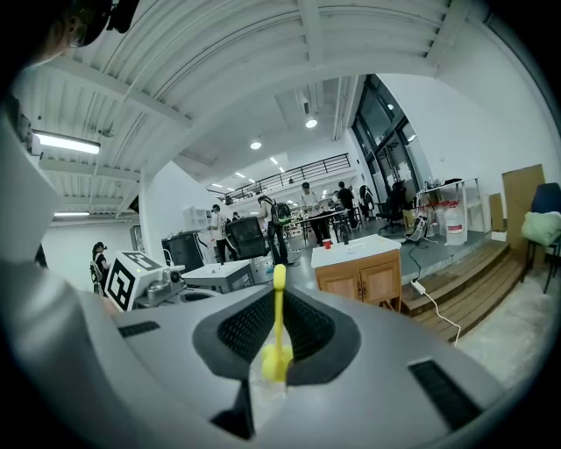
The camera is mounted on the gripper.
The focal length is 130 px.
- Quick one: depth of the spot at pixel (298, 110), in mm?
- 4981 mm.
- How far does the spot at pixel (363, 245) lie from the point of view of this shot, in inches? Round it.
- I'd estimate 38 in.
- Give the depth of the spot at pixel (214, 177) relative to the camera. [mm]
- 8568 mm, roughly.
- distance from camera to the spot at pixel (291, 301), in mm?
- Its depth is about 90 mm.
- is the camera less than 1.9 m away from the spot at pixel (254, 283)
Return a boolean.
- true
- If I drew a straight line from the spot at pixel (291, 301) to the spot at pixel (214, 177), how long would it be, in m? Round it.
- Roughly 10.19 m.
